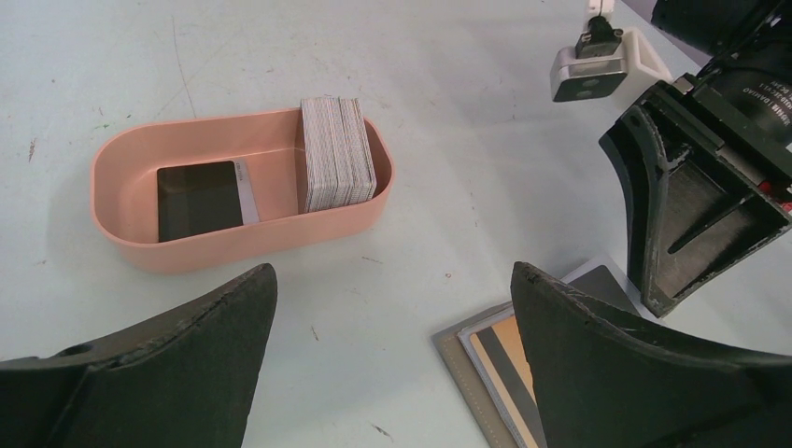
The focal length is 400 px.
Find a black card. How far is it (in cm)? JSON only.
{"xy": [196, 187], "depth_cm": 29.2}
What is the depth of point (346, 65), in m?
0.41
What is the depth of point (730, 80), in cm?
23.1
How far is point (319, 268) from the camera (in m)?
0.28
